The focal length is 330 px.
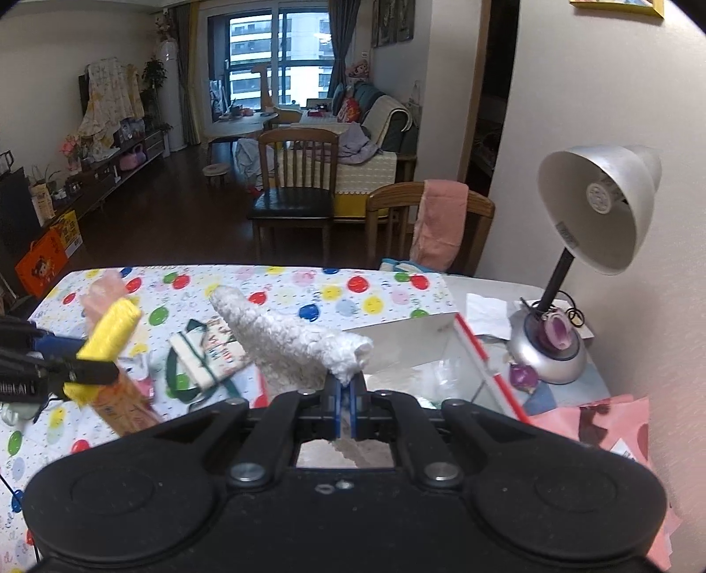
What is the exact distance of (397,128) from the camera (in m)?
1.79

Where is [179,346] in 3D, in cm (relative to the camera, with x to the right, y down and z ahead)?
(-26.3, 7.2, 46.9)

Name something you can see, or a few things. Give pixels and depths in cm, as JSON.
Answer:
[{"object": "fluffy white-grey cloth", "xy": [291, 340], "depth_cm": 14.1}, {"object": "desk lamp", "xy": [596, 207], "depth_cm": 26.8}, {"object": "worktop", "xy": [274, 282], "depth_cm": 64.2}]

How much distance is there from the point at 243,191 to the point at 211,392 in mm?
2678

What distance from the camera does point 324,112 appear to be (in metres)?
3.63

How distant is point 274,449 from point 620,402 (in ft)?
1.94

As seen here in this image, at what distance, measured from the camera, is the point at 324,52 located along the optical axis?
368.6cm

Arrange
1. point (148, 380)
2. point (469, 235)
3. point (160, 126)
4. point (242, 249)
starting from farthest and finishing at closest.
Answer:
point (160, 126)
point (242, 249)
point (469, 235)
point (148, 380)

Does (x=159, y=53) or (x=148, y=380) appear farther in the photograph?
(x=159, y=53)

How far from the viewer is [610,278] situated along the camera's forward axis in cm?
51.3

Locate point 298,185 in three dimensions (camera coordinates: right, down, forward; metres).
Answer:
(-0.279, -0.669, 1.826)

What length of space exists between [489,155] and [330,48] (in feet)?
9.07

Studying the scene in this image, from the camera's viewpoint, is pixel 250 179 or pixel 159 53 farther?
pixel 159 53

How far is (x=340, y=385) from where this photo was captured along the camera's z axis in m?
0.12

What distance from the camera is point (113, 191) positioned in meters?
2.92

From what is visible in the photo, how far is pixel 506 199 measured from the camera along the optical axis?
0.93m

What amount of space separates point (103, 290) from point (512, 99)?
1.18m

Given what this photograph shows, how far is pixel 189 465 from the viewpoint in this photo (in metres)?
0.05
